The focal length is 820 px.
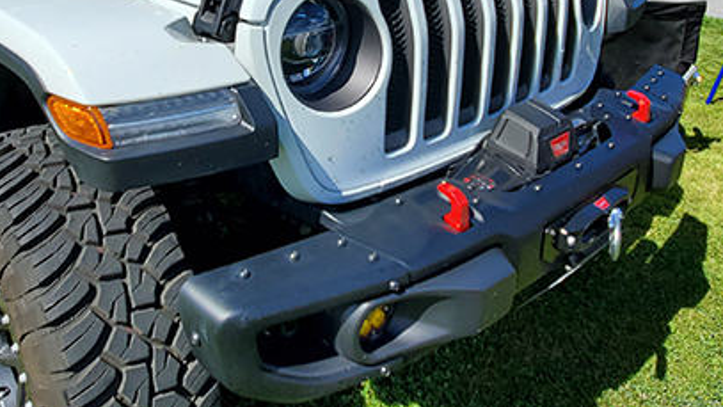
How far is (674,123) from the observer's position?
2.55 metres

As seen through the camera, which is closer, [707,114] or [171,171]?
[171,171]

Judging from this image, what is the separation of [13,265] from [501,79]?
1339 mm

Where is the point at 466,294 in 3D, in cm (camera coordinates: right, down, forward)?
(21, 18, 172)

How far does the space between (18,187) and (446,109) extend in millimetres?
1045

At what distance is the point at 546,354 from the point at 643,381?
0.31 meters

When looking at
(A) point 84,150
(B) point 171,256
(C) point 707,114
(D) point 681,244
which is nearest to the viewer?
(A) point 84,150

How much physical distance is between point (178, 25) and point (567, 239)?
103 cm

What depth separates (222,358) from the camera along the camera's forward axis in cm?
153

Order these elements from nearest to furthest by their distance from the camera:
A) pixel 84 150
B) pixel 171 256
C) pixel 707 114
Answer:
1. pixel 84 150
2. pixel 171 256
3. pixel 707 114

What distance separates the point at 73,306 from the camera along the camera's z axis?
1.68 m

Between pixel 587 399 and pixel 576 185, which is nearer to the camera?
pixel 576 185

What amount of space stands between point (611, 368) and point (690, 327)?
43 cm

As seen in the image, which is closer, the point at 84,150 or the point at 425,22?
the point at 84,150

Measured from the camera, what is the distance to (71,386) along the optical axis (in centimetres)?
167

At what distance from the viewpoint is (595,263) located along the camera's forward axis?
3.38m

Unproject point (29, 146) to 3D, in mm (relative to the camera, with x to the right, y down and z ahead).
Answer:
(-804, -137, 1913)

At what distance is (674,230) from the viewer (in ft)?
12.2

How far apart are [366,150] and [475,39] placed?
1.64 feet

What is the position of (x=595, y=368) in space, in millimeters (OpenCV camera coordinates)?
(760, 527, 2842)

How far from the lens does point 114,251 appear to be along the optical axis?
1.74 metres

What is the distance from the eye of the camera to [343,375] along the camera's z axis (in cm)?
167

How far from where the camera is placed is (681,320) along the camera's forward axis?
312 centimetres
